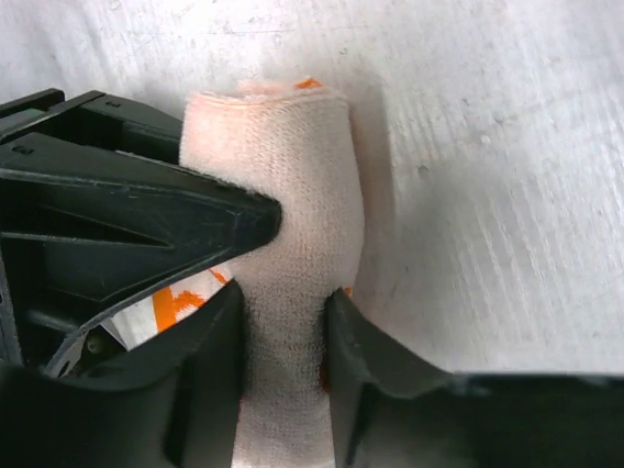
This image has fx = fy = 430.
Between point column 368, row 216 and point column 269, row 283, the one that comes first in depth is point column 269, row 283.
Relative to the camera, point column 151, row 371 sits at a depth of 7 cm.
From the lens, point column 389, row 15 is about 14 cm away.
Of point column 290, row 390 and point column 141, row 140, the more distant from the viewpoint is point column 141, row 140.
